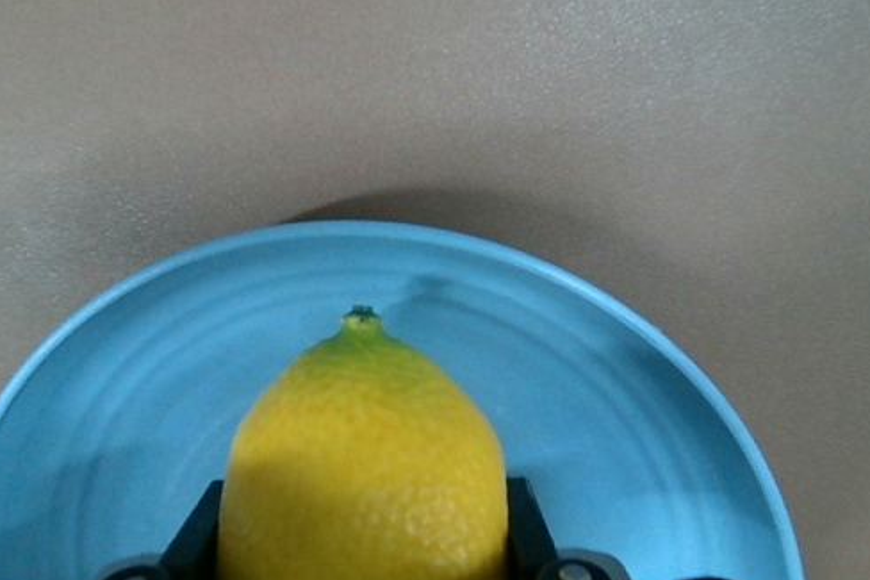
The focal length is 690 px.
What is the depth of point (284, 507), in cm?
11.6
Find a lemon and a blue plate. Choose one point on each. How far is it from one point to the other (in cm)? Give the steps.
Lemon: pixel (362, 523), depth ≈ 11.2 cm
Blue plate: pixel (100, 447), depth ≈ 16.4 cm
Difference in the image plane ≈ 6.7 cm
Depth difference = 16.4 - 11.2 = 5.2 cm
Total distance = sqrt(difference in the image plane^2 + depth difference^2) = sqrt(6.7^2 + 5.2^2) = 8.5 cm
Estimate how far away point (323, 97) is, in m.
0.159
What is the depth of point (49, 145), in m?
0.166
